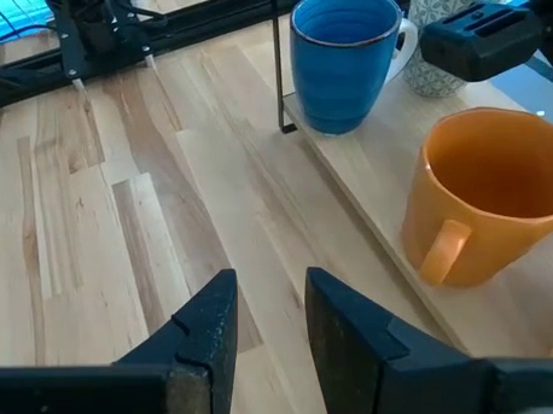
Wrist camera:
Would a leftward swipe starting at the glossy blue mug @ (344, 31), as seen by the camera, head toward the orange mug @ (506, 175)? No.
Going to the handle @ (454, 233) and then back again, does the gripper move rightward first, in the camera's view? Yes.
If pixels are streamed from the bottom row upward, does the glossy blue mug @ (344, 31) arrive before the handle? No.
Counting objects from the left edge of the photo, would the handle be counted before the glossy blue mug @ (344, 31)? No.
